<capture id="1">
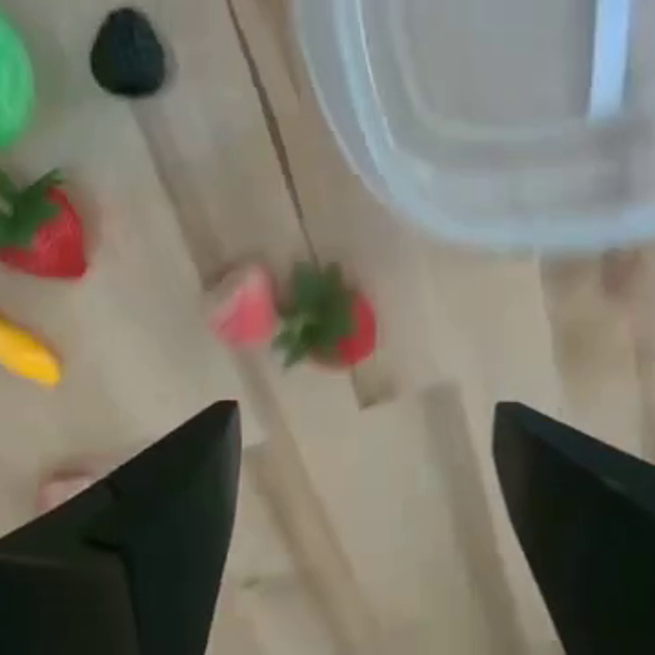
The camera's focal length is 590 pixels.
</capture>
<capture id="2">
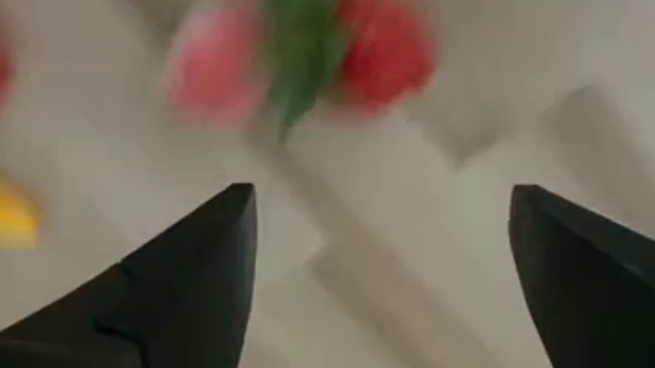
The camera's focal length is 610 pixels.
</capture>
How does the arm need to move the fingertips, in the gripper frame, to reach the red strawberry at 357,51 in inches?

0.3 inches left, 0.7 inches up, 1.8 inches forward

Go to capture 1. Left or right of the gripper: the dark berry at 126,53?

left

